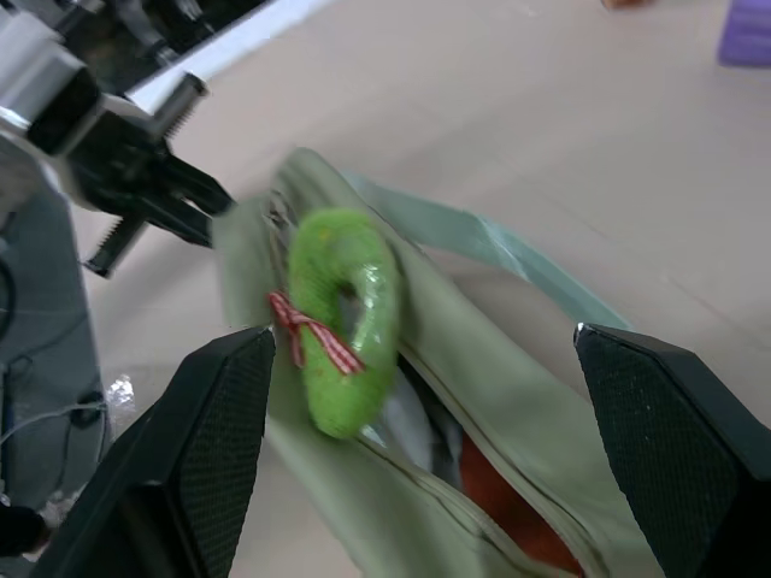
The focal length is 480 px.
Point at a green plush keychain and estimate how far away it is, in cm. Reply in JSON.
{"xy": [341, 258], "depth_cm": 17.4}
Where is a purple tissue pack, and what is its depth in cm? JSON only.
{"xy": [745, 47], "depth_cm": 37.0}
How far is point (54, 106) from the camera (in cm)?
22.2
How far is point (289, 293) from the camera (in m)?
0.186
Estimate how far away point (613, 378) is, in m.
0.087
